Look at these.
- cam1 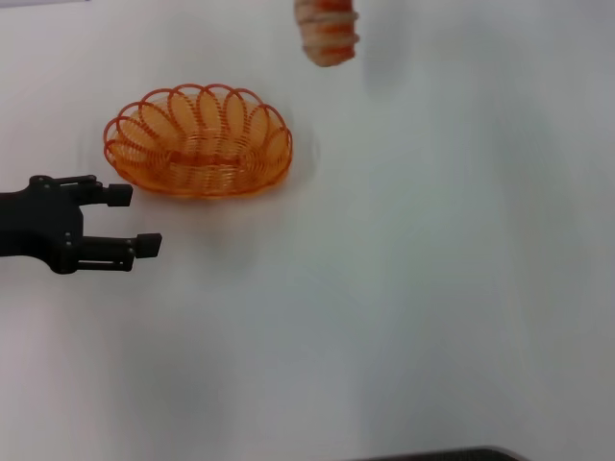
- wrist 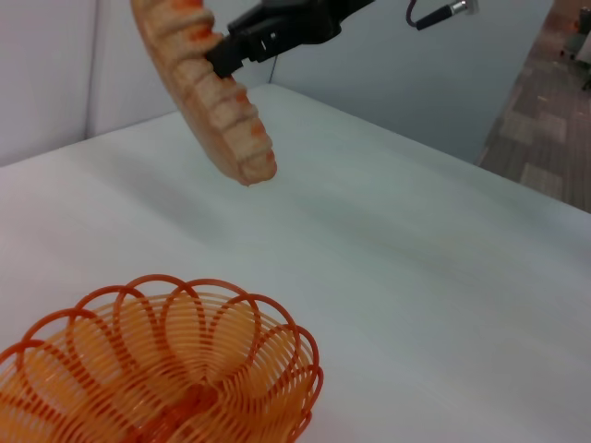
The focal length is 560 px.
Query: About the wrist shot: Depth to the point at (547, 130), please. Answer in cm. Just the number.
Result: 340.3
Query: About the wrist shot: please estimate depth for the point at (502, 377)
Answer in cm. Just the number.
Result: 40.8
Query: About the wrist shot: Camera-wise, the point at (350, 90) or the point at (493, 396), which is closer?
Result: point at (493, 396)
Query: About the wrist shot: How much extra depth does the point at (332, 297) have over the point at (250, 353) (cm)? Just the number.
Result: 9.9
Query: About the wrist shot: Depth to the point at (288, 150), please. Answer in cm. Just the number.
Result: 66.3
